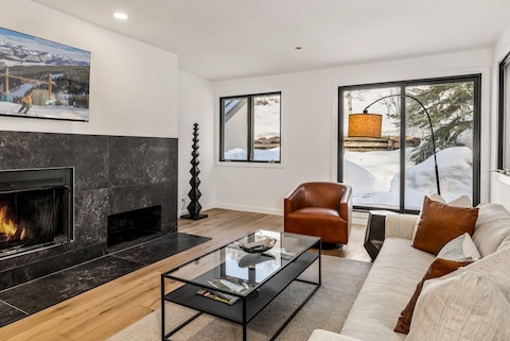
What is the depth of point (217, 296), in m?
2.135
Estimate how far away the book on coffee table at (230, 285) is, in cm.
206.6
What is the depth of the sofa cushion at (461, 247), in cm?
210.7
